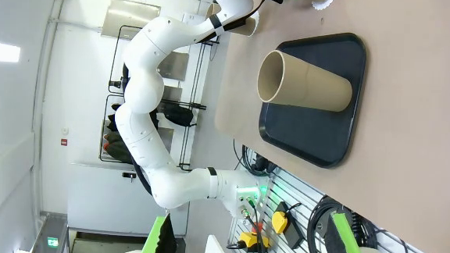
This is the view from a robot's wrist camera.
The true width of the tan tumbler at column 289, row 80 is 73 millimetres.
From the lens, the black tray at column 316, row 135 is about 570 millimetres away.
